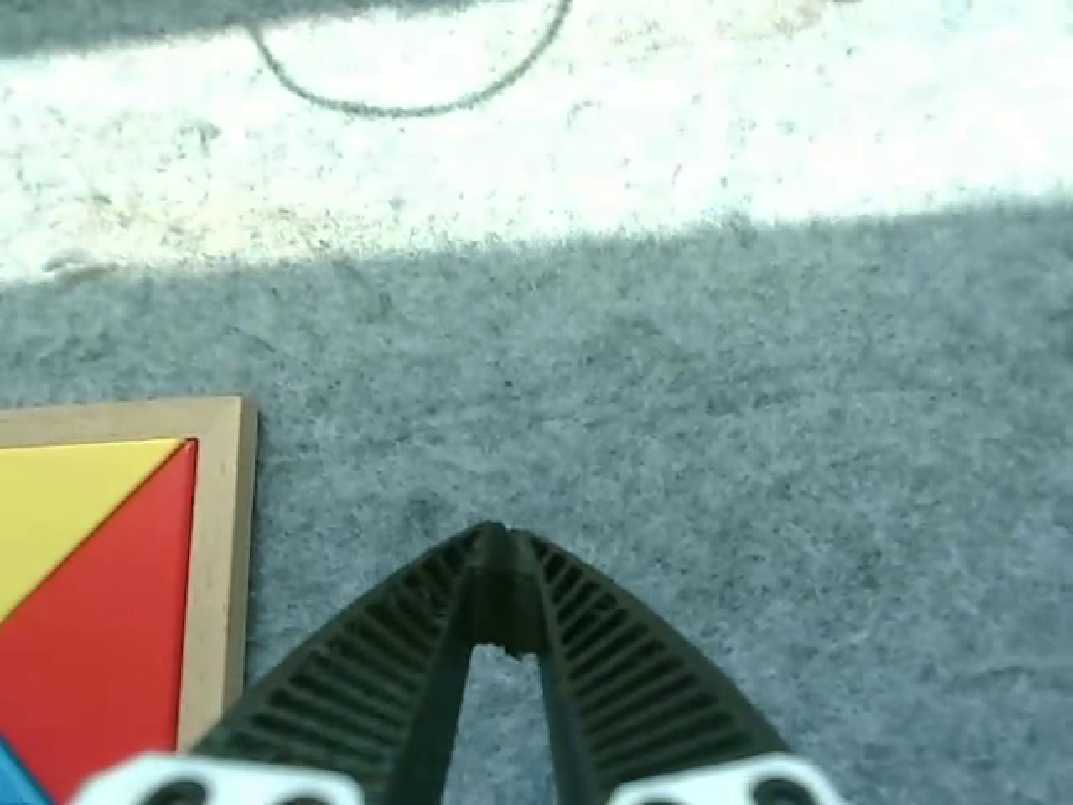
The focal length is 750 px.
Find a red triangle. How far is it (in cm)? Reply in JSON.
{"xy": [91, 646], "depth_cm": 15.8}
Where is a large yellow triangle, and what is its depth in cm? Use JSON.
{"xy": [61, 490], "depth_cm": 16.7}
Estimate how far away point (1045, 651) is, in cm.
15.7
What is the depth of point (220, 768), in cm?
7.4
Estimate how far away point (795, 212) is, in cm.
18.6
